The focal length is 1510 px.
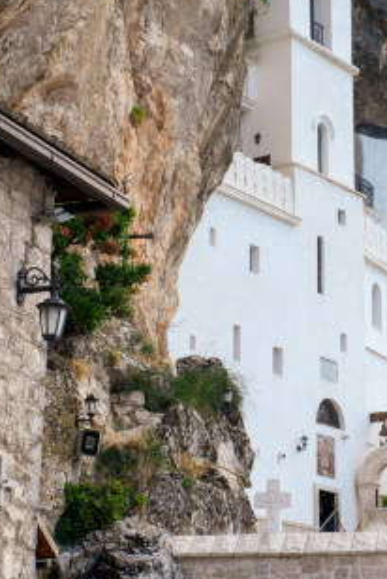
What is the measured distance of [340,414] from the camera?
34398 millimetres

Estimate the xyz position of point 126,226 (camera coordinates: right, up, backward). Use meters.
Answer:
(-1.05, 0.99, -23.99)

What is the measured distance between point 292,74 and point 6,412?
2661 centimetres

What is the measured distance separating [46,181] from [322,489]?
73.8 ft

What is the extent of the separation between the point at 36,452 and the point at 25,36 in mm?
9972

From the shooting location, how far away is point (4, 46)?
64.4ft

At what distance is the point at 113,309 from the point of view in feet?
75.6

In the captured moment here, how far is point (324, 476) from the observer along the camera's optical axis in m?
33.3

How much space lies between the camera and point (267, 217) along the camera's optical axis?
1310 inches

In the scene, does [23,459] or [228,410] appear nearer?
[23,459]

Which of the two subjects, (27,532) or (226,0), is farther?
(226,0)

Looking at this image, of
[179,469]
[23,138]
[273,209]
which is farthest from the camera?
[273,209]

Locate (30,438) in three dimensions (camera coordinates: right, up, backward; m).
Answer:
(-1.17, -1.07, -10.96)

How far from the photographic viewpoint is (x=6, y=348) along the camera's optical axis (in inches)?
424

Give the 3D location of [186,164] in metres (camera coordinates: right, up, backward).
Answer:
(-0.11, 2.20, -26.73)

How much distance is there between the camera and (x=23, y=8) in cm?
1930

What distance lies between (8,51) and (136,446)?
5763mm

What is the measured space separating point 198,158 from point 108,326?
5.27 metres

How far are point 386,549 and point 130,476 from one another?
5.91m

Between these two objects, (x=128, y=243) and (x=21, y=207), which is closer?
(x=21, y=207)

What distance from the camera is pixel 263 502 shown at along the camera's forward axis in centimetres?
2143

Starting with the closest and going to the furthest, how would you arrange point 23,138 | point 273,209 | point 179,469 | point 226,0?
point 23,138
point 179,469
point 226,0
point 273,209

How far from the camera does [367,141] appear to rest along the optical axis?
41981mm
